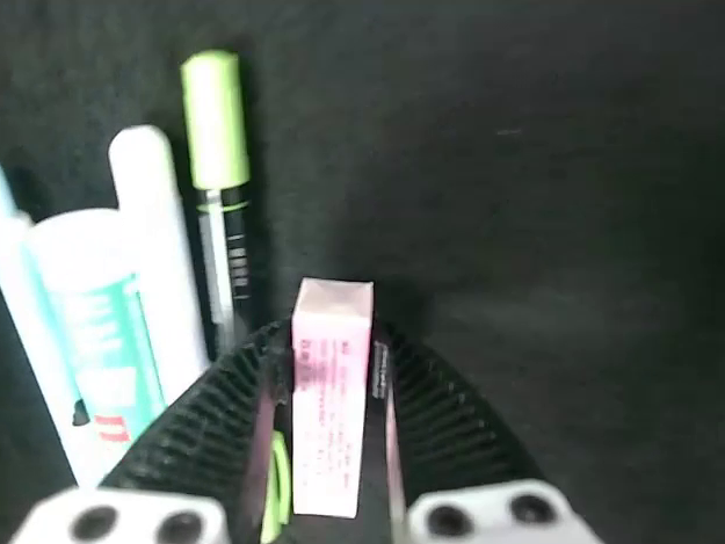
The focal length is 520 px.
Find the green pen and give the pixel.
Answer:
(214, 123)

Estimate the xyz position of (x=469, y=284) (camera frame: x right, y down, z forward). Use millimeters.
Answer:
(27, 3, 132)

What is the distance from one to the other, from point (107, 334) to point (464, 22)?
10.8 centimetres

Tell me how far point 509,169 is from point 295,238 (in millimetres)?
53

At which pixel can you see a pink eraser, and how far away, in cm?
(332,401), 12.8 cm

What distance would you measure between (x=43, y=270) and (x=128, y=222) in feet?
0.084

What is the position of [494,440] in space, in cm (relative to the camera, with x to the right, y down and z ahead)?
(2.3, 2.9, 9.1)

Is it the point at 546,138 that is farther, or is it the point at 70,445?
the point at 70,445

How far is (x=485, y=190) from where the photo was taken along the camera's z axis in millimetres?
122

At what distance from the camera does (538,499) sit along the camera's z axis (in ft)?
0.256

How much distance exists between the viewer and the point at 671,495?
0.160 metres

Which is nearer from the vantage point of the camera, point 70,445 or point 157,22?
point 157,22

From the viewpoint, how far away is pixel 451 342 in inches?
5.52

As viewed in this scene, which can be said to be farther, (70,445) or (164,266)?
(70,445)

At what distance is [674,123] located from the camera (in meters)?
0.113

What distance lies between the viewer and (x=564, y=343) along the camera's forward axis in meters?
0.139

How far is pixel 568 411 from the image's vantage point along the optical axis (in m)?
0.148

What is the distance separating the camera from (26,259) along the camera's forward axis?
128mm

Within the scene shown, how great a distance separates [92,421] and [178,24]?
4.13 inches
